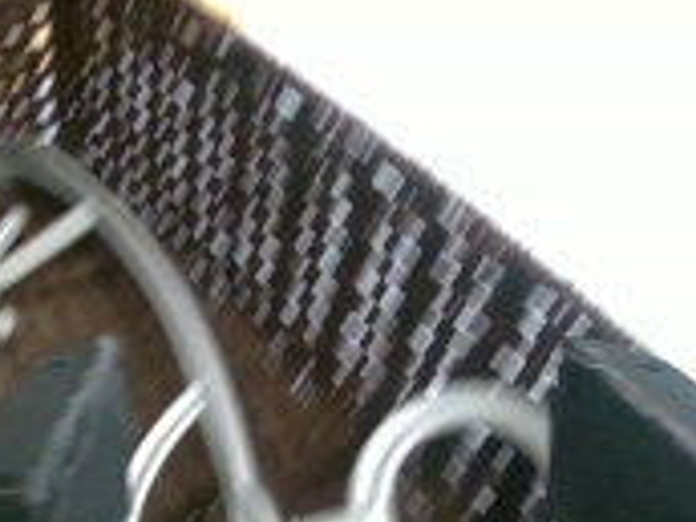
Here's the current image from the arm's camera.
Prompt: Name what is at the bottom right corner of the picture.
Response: A dark grey gripper finger

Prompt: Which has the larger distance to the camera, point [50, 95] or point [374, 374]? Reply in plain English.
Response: Of point [50, 95] and point [374, 374], the camera is farther from point [50, 95].

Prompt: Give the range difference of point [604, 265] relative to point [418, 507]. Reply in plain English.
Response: Subtracting the depth of point [418, 507] from that of point [604, 265] gives 0.130 m.

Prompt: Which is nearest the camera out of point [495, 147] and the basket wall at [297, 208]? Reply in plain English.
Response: Between point [495, 147] and the basket wall at [297, 208], the one closer to the camera is the basket wall at [297, 208].

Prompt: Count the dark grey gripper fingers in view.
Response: There are two dark grey gripper fingers in view.

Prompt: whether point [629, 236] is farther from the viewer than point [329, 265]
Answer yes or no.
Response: Yes

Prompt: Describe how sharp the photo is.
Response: The photo is blurry and low in detail.

